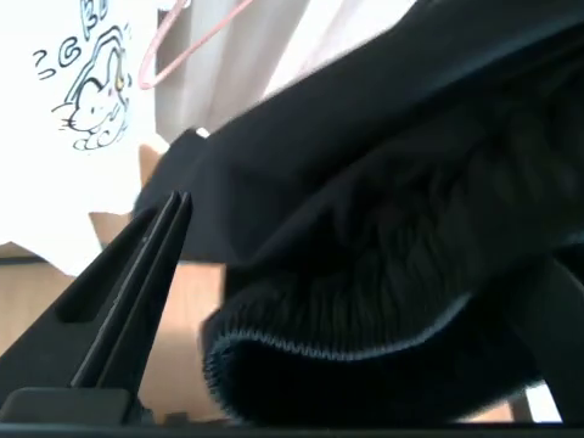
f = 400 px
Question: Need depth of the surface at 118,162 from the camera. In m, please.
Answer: 0.679 m

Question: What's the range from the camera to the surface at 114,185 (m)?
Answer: 0.714 m

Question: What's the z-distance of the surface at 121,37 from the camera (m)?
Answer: 0.479 m

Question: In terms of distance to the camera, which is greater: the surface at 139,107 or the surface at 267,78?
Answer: the surface at 267,78

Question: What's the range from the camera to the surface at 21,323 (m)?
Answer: 0.988 m

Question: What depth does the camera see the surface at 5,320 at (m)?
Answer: 0.982 m

